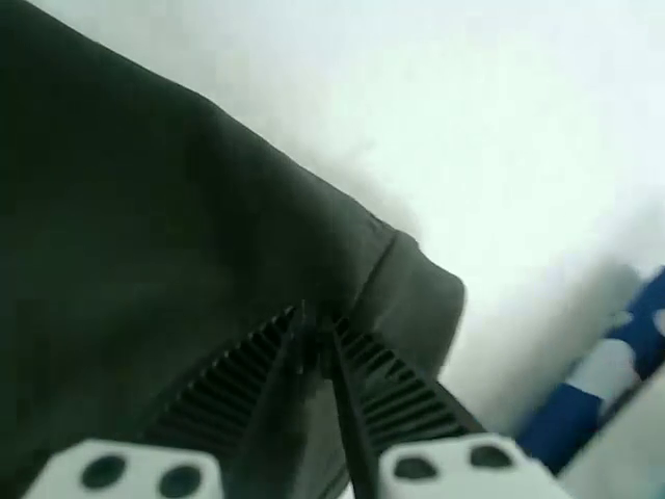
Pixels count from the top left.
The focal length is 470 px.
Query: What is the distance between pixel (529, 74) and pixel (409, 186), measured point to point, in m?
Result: about 0.059m
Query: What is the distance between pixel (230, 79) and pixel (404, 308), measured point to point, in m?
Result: about 0.090m
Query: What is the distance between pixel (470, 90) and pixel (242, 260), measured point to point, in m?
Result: about 0.096m
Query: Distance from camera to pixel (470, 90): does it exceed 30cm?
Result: no
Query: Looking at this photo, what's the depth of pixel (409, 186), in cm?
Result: about 15.9cm
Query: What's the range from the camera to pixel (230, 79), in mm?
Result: about 147mm
